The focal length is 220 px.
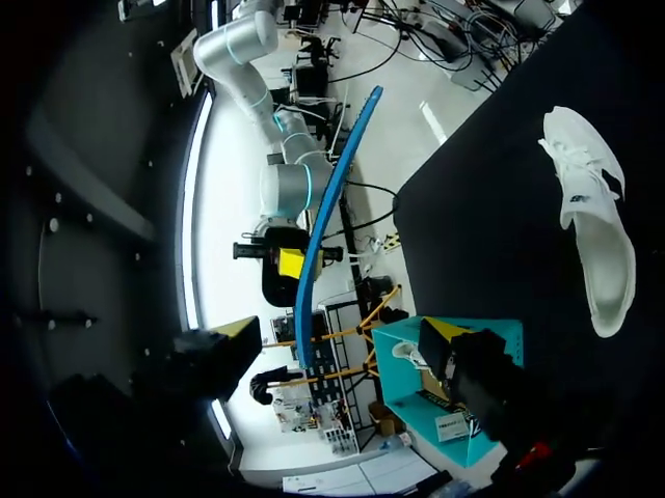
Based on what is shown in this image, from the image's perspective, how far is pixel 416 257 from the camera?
24.49 inches

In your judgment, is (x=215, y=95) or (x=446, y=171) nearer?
(x=446, y=171)

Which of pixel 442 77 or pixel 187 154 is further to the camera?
pixel 187 154

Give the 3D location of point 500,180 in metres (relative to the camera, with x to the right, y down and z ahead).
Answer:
(0.297, -0.117, 0.306)

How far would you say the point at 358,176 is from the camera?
9.417 ft

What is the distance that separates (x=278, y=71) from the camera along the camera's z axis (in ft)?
11.229

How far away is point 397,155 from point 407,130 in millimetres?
293

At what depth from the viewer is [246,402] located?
2.456m

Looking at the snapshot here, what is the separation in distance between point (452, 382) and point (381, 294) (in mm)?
2419

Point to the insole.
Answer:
(329,208)

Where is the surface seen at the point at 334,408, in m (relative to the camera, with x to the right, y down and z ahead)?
(-0.050, 2.313, 2.444)

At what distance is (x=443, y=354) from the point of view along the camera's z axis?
7.2 cm

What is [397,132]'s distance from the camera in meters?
1.837

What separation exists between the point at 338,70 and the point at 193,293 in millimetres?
4215

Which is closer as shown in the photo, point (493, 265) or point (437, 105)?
point (493, 265)

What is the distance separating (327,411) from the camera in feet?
8.199

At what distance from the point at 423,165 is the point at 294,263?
18.91 inches

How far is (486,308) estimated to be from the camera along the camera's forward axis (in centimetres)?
36.9
